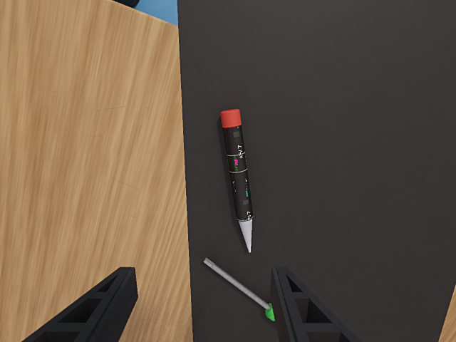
[request] In this wrist-cam shot, is pixel (366, 293) on the left or the right side of the fingers?
[reply] right
[request] is it lined up with the marker within 1 cm or not
Write 1 for yes and 0 for no.
[reply] 0
[request] From the jaws, how far left or right is the screwdriver? Answer in cm. Leave out the unit. Count right as positive.
[reply] 2.3
[request] Move the jaws to point at pixel (67, 145): how far each way? Answer in cm. Leave out the unit. Use signs: + is right and up.
[reply] [-12.3, 3.4]
[request] Sideways move to line up with pixel (404, 48), please. Answer in cm. Leave out the unit. Positive means right.
[reply] 14.3
[request] Would moving the gripper 29 cm in its pointing direction leave it still before pixel (67, 145)? Write 1 for yes and 0 for no.
[reply] 0
